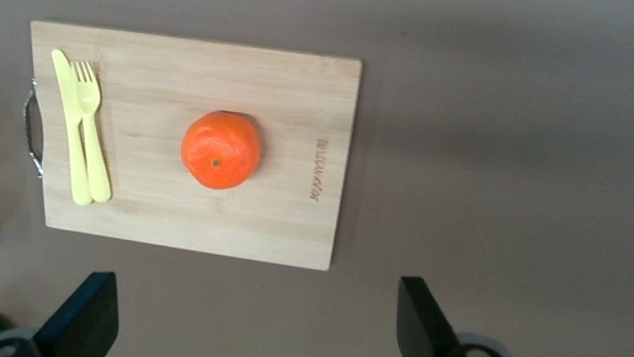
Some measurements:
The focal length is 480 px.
How far off is the cutting board from whoever took this picture?
Answer: 50.5 cm.
70 cm of clearance, enough for the cutting board? Reply YES or NO.
Answer: YES.
